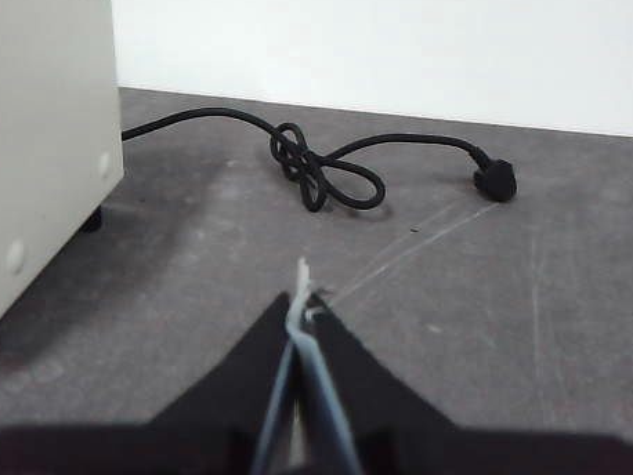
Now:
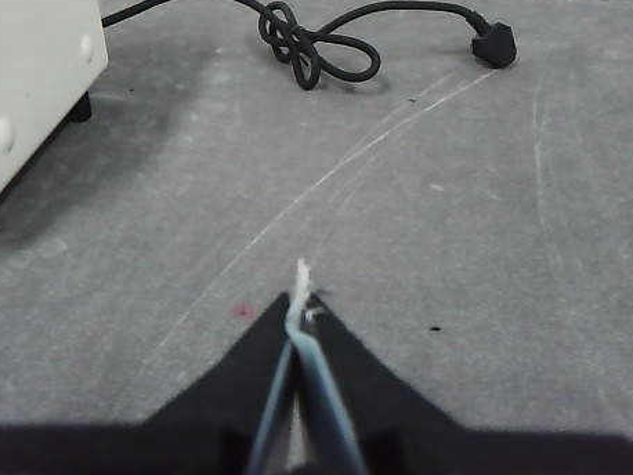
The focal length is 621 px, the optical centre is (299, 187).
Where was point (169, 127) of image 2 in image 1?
[175, 244]
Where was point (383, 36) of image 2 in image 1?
[389, 159]
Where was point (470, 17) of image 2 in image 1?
[473, 152]
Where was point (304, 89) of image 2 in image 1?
[310, 210]
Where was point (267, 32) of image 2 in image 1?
[277, 151]
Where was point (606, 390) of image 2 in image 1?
out of view
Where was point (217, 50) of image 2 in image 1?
[228, 162]
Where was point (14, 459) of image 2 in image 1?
on the gripper
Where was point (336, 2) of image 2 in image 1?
[344, 119]
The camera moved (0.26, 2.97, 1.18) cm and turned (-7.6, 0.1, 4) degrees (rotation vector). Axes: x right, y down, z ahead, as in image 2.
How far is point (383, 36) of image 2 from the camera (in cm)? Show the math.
Same point in image 1: (389, 159)
Lens distortion: small
With the camera's turn undone = (389, 159) rotated by (7.6, -0.1, -4) degrees = (384, 69)
Shift in y = 69 − 36 = 33 px
Pixels from centre = 69 − 187 = -118 px
Depth = (focal length × move down − pixels from centre × move ahead) / shift = (621 × 2.97 − (-118) × 1.18) / 33 = (1844.37 − (-139.24)) / 33 = 1983.61 / 33 = 60.1 cm
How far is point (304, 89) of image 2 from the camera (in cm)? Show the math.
Same point in image 1: (310, 210)
Lens distortion: small
With the camera's turn undone = (310, 210) rotated by (7.6, -0.1, -4) degrees = (308, 127)
Shift in y = 127 − 89 = 38 px
Pixels from centre = 127 − 187 = -60 px
Depth = (focal length × move down − pixels from centre × move ahead) / shift = (621 × 2.97 − (-60) × 1.18) / 38 = (1844.37 − (-70.8)) / 38 = 1915.17 / 38 = 50.4 cm
